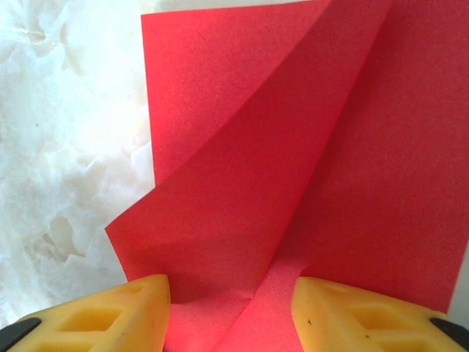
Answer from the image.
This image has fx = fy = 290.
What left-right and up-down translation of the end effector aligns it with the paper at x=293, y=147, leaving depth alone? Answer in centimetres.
right 1.5 cm; up 4.7 cm

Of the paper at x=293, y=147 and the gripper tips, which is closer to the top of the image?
the paper at x=293, y=147

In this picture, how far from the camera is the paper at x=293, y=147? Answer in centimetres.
7.5 cm

